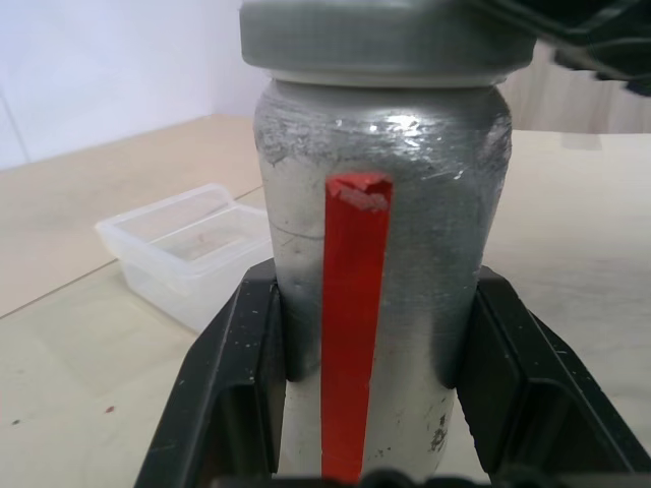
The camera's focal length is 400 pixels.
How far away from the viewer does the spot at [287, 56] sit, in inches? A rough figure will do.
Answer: 2
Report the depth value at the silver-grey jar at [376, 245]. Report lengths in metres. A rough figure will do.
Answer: 0.06
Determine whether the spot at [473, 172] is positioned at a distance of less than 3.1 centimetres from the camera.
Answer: no
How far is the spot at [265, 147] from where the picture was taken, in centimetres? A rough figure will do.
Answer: 7
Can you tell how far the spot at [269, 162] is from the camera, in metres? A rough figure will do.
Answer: 0.07
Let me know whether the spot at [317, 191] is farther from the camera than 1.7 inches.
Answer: yes
